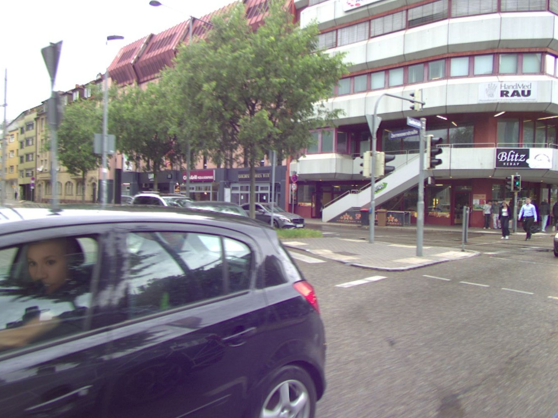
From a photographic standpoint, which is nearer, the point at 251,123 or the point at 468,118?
the point at 251,123

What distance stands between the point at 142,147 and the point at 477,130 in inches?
800

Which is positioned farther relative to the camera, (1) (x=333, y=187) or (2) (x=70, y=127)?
(1) (x=333, y=187)

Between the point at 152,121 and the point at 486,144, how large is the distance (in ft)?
65.9

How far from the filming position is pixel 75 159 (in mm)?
26544

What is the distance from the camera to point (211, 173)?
39.4 metres

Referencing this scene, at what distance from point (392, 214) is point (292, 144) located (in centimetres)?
1225

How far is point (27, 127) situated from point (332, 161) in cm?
6236

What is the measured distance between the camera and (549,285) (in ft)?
25.0

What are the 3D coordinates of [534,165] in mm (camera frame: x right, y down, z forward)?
(14176, -2332, 23588)

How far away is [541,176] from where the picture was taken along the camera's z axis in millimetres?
26063

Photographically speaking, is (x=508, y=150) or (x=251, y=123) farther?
(x=508, y=150)

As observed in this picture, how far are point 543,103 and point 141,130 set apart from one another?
72.2ft

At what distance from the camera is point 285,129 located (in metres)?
16.1

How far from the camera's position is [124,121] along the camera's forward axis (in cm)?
1957

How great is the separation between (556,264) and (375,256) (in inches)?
163

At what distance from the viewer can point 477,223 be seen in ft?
86.1

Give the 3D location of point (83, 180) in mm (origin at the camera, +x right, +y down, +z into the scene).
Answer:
(-26716, -3802, 53599)

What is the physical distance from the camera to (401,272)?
28.7 ft

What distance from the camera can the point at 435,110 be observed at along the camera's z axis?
993 inches

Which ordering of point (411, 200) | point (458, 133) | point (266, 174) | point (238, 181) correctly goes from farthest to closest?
point (238, 181)
point (266, 174)
point (411, 200)
point (458, 133)

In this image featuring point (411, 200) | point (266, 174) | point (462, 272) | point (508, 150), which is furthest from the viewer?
point (266, 174)

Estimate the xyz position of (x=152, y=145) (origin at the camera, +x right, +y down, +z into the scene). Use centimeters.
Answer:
(-652, -317, 2039)
